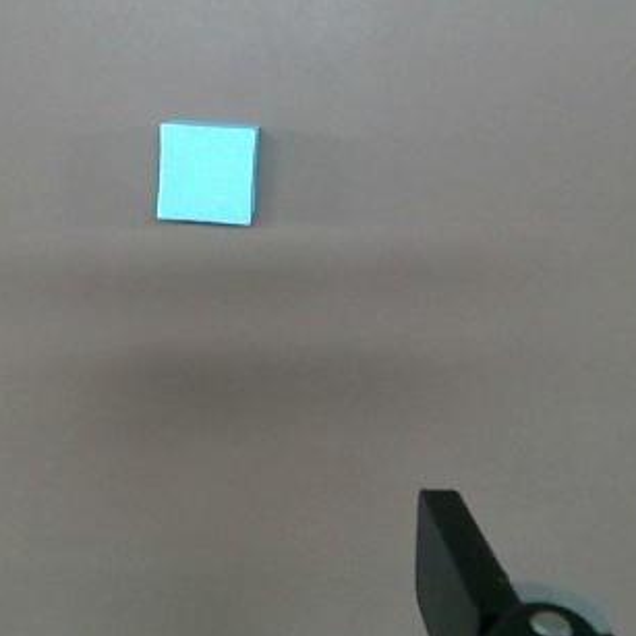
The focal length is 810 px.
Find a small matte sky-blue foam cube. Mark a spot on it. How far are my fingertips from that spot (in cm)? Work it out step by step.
Where the fingertips would meet: pixel (183, 505), depth ≈ 16.4 cm
Small matte sky-blue foam cube: pixel (208, 160), depth ≈ 50.3 cm
Ahead = object depth - fingertip depth = 50.3 - 16.4 = 33.9 cm
Right of the fingertips ≈ -0.6 cm
Down from the fingertips ≈ -8.8 cm
Straight-line distance = √(ahead² + right² + down²) = √(33.9² + (-0.6)² + (-8.8)²) = 35.0 cm
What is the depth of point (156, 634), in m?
0.60
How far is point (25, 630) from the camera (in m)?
0.61
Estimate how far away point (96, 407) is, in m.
0.58
